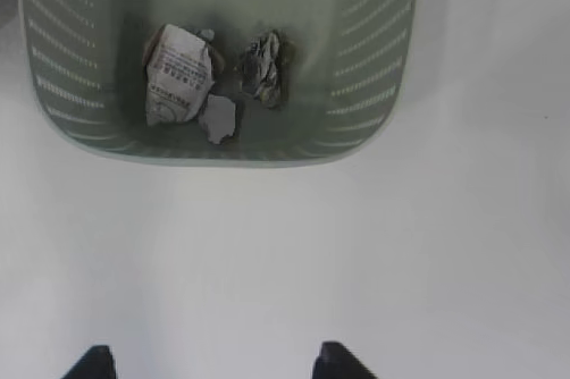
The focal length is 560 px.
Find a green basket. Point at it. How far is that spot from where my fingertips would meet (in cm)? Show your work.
Where the fingertips would meet: pixel (211, 359), depth: about 12.1 cm
Green basket: pixel (86, 38), depth: about 28.7 cm
Forward = object depth - fingertip depth = 28.7 - 12.1 = 16.6 cm
Right of the fingertips: about -6.5 cm
Down from the fingertips: about -13.1 cm
Total distance = sqrt(forward^2 + right^2 + down^2) = sqrt(16.6^2 + (-6.5)^2 + (-13.1)^2) = 22.1 cm
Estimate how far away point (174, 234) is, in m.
0.312
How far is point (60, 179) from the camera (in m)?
0.310
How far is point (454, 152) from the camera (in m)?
0.310
